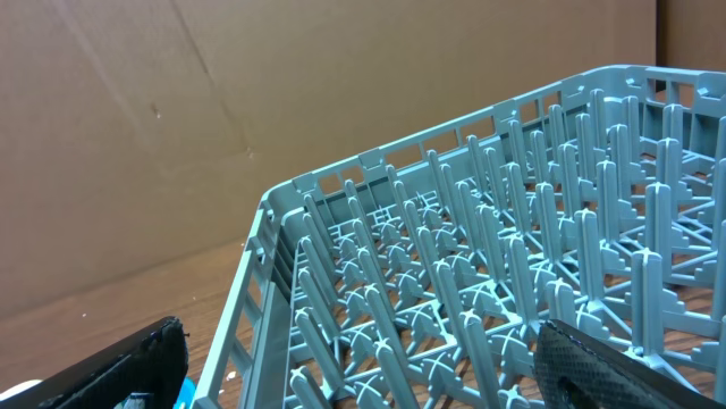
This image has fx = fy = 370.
Camera-wise, the point at x=346, y=233 or the point at x=414, y=259, which is closer?
The point at x=414, y=259 sits closer.
Does the point at x=563, y=167 sit beyond the 900 millimetres mark from the camera?
no
I'd like the distance from the camera to the point at x=473, y=173.
About 476 millimetres from the camera.
Please tell me the depth of the point at x=368, y=193 as seen from the camera.
Estimated at 508 millimetres.
What distance is there between the point at x=346, y=233 and the point at x=563, y=167?
That's roughly 270 millimetres.
Work out how far the point at x=639, y=143 is from the camera's viewpoint.
Depth: 412 millimetres.
i need the depth for the point at x=582, y=150
The depth is 426 millimetres.
